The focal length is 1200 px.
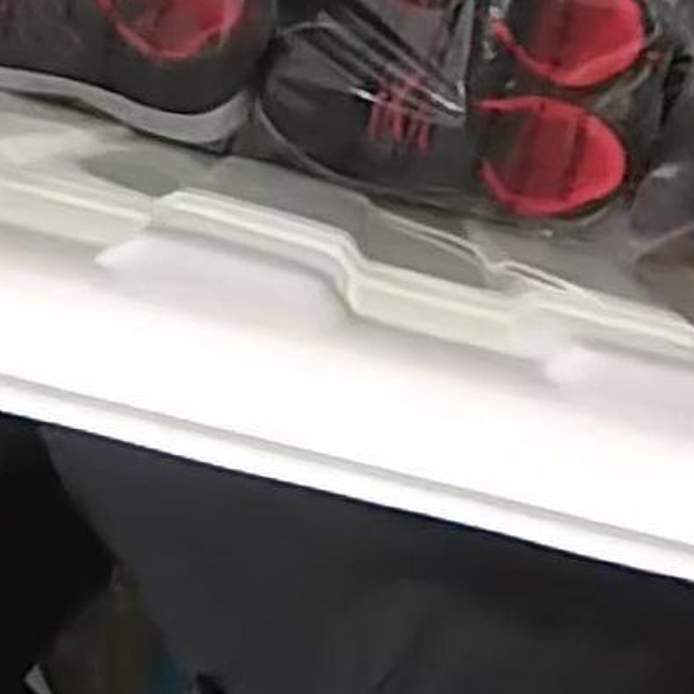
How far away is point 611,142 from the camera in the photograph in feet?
2.122

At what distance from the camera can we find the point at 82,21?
2.161 ft

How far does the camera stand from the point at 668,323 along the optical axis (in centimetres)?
47.7

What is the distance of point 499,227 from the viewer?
2.289 ft

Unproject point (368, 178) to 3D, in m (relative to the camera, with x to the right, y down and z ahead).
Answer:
(0.013, -0.095, 0.667)

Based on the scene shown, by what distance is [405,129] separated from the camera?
654 mm

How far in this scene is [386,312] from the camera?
466 millimetres

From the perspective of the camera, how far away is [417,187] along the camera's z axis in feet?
2.164

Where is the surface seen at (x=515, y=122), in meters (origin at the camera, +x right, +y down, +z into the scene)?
(0.093, -0.124, 0.649)

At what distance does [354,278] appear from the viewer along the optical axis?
470 millimetres

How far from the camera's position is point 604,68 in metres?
0.643
